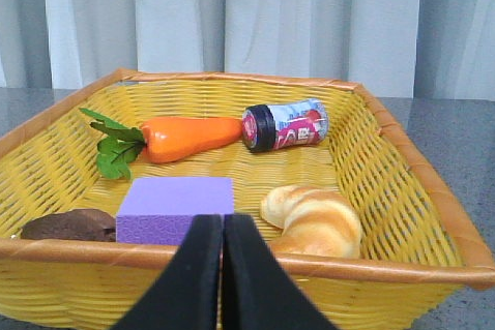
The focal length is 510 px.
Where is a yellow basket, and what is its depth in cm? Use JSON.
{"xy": [391, 267], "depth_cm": 21.3}
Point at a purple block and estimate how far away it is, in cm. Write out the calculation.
Location: (176, 211)
Edges: (119, 211), (233, 211)
Apparent size = 233 − 119 = 114 px
Actual size ≈ 5.9 cm
Depth = focal length × actual size ÷ apparent size = 510 × 5.9 ÷ 114 = 26.4 cm
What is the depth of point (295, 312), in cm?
7.5
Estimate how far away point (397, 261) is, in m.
0.294
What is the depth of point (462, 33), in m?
0.706
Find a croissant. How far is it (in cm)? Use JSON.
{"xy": [314, 218], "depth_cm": 31.2}
